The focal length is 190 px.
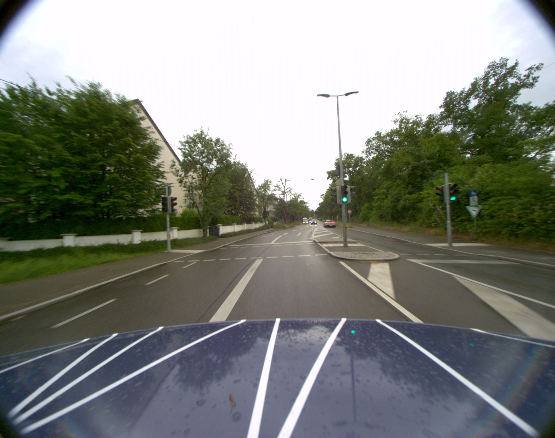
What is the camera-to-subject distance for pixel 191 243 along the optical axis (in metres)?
14.6

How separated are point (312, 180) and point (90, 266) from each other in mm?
23427

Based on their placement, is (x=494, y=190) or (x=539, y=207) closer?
(x=539, y=207)

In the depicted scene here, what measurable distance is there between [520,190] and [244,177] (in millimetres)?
26835

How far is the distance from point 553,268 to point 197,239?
58.4 feet

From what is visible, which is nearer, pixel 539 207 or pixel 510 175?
pixel 539 207

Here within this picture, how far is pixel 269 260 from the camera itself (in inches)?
329

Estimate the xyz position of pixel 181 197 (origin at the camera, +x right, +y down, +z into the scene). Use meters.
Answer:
(-11.96, -2.96, 24.11)

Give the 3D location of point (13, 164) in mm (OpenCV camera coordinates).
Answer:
(-12908, -2769, 9480)

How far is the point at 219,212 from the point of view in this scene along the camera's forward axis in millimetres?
17552

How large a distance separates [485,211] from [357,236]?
27.5ft

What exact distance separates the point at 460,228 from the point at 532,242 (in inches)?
155

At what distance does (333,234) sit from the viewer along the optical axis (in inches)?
788

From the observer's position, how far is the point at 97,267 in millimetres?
7947

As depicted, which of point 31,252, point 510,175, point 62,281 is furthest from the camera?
point 510,175

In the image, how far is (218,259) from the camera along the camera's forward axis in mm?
9291

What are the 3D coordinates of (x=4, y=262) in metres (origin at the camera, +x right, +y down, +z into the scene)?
(-11.97, 1.79, 8.50)

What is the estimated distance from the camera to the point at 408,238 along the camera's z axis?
1444 cm

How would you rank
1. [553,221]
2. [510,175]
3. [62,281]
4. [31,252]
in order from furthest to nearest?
1. [510,175]
2. [31,252]
3. [553,221]
4. [62,281]

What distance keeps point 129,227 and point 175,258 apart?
4.18 meters

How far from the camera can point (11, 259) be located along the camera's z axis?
8.70 m

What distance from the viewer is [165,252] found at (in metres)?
11.9

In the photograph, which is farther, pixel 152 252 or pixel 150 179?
pixel 152 252
